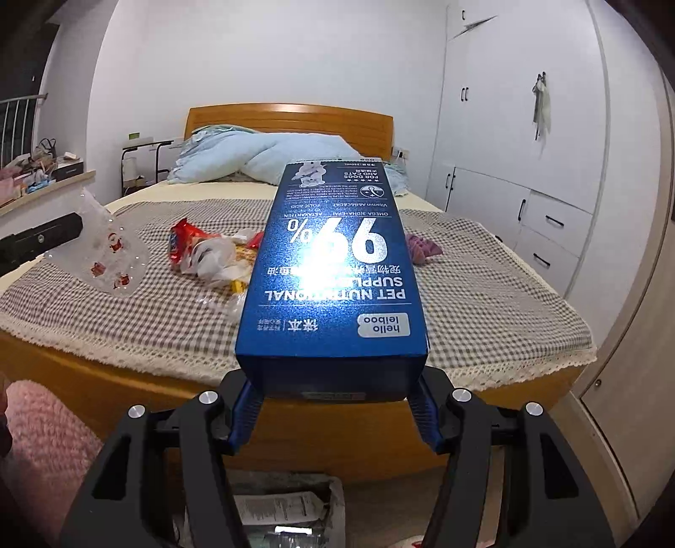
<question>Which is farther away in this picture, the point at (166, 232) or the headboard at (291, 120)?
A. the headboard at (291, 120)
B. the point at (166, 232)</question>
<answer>A</answer>
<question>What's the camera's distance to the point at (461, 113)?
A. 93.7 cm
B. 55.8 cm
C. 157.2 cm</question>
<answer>C</answer>
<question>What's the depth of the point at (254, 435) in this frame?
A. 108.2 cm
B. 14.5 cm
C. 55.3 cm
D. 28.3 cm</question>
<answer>D</answer>
